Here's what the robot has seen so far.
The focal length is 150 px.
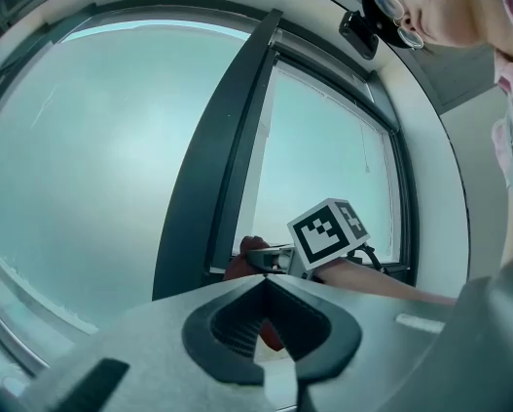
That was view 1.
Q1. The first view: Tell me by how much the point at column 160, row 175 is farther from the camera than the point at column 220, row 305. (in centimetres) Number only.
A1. 23.7

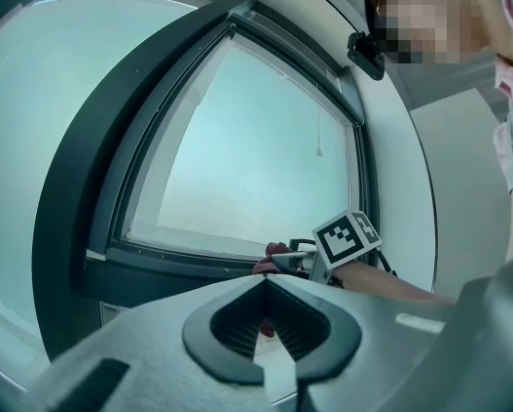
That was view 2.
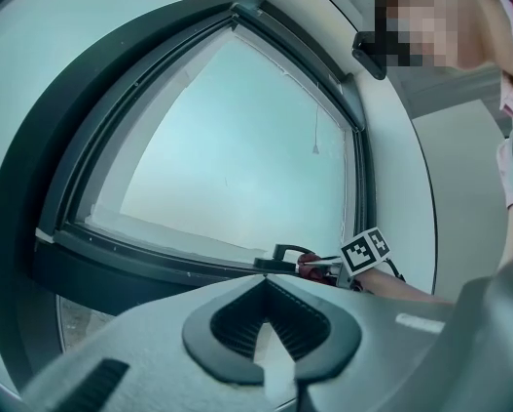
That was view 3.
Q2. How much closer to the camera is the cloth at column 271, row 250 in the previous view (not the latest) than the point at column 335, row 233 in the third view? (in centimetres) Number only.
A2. 23.5

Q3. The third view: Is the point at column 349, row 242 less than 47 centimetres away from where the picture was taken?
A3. Yep.

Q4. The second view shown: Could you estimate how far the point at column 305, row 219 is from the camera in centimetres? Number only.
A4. 46.3

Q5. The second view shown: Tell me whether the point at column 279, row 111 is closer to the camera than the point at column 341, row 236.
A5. Nope.

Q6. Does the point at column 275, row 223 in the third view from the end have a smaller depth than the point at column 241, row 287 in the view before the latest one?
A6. Nope.

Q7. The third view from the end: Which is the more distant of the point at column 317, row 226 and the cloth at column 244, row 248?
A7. cloth at column 244, row 248

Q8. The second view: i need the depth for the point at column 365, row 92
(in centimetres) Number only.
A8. 69.5

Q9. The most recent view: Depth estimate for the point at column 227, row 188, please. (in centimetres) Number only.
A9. 31.3

